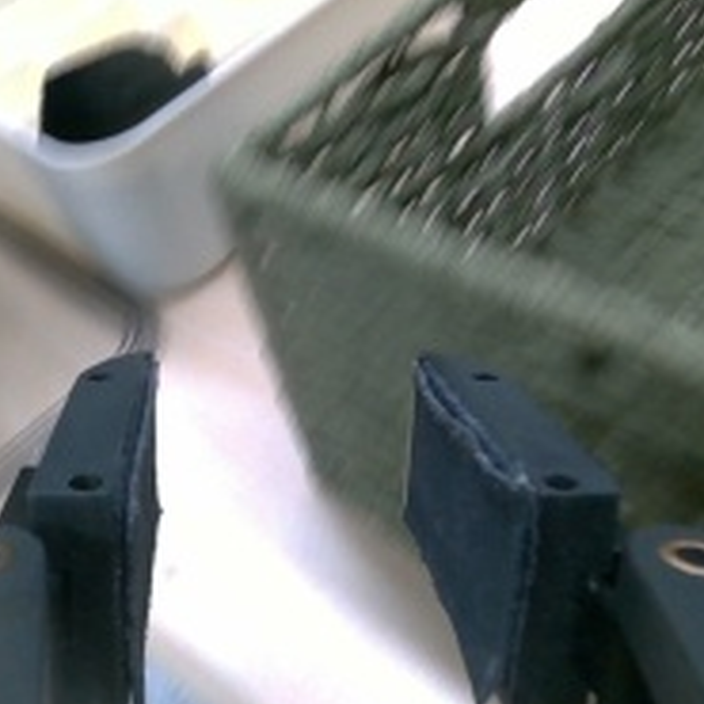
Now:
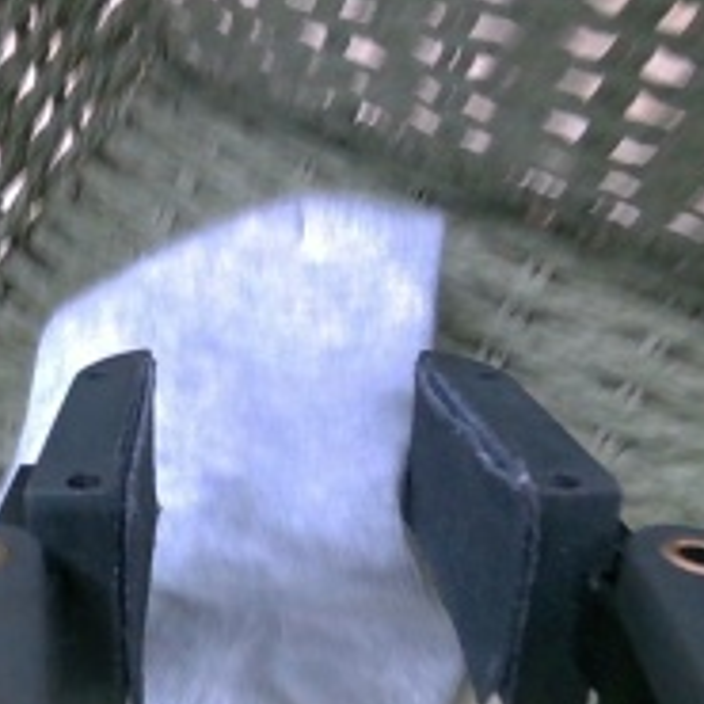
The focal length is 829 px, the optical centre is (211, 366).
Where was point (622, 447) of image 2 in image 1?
out of view
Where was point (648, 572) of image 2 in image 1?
on the gripper
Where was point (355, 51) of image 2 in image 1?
out of view
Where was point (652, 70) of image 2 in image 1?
out of view
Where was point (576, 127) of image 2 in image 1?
out of view
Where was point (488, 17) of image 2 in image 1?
out of view
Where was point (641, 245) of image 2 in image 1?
out of view
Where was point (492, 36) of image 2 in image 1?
out of view
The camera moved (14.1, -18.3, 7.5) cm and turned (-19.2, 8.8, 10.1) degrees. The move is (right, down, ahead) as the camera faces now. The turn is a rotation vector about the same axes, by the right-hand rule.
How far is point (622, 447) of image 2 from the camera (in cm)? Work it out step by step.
Match in image 1: out of view, so can't triangulate
Depth by eye ≈ 15.1 cm
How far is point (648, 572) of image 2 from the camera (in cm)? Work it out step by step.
Match in image 1: it moves with the camera, so can't triangulate
Depth by eye ≈ 6.7 cm
